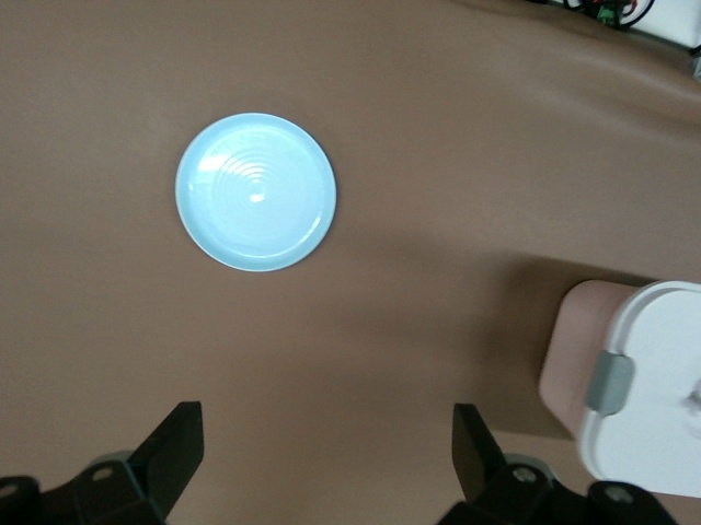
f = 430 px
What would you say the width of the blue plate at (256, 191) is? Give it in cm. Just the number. 18.8
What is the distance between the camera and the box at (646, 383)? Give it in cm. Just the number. 44.4
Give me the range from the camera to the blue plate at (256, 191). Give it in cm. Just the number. 51.3
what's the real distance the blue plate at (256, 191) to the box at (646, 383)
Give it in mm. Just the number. 482
